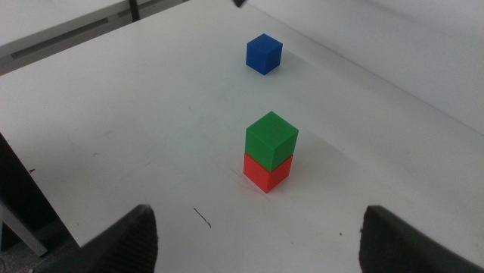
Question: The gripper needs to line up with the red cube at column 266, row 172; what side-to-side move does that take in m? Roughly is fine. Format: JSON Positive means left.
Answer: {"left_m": -0.03}

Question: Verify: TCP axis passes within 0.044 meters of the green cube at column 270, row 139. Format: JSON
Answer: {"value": false}

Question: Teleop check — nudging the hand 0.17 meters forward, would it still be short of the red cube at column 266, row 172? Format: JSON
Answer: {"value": true}

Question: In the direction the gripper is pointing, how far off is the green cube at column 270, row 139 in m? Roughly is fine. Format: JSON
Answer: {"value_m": 0.31}

